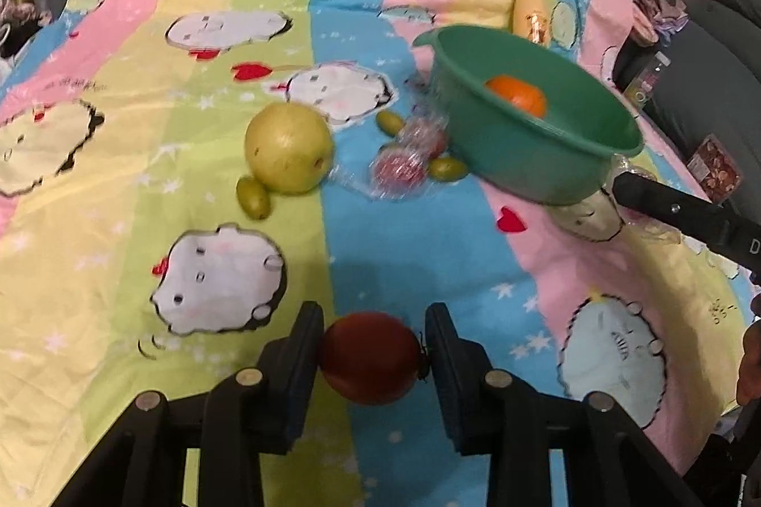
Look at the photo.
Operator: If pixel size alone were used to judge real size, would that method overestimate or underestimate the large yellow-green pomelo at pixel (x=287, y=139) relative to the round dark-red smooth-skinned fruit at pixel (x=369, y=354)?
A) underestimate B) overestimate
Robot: A
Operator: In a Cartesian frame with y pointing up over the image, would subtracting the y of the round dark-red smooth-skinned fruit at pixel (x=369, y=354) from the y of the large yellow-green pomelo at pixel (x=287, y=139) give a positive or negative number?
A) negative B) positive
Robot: B
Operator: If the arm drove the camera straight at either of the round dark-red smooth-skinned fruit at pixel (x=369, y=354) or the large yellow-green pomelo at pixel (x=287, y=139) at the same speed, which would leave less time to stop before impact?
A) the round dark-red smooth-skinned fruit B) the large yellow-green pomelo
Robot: A
